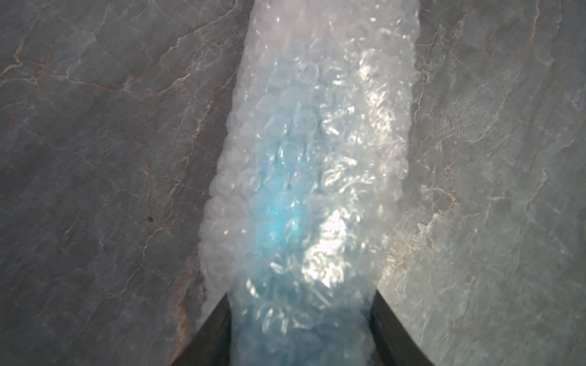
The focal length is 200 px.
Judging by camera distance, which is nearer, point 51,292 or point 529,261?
point 51,292

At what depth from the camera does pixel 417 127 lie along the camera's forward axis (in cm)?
14.8

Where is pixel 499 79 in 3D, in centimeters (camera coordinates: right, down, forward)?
(16.2, -7.5, 16.1)

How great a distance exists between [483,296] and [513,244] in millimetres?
42

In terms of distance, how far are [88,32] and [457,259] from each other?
284 millimetres

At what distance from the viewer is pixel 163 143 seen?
130mm

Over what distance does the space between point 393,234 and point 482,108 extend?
11.6 cm

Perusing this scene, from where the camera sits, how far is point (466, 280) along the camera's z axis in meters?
0.138

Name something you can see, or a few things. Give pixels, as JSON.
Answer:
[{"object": "wine bottle", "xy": [279, 221]}]

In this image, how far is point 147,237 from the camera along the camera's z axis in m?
0.122

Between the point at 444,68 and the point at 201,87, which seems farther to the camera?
the point at 444,68

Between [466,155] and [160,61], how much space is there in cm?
22.2

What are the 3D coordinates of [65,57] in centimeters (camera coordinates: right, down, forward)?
(-14.6, -7.4, 13.1)

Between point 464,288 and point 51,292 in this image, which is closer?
point 51,292

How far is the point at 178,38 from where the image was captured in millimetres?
139

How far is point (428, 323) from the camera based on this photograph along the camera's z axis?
0.431 feet

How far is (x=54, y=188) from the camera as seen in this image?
12.1cm

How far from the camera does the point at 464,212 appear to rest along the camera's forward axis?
0.144 m
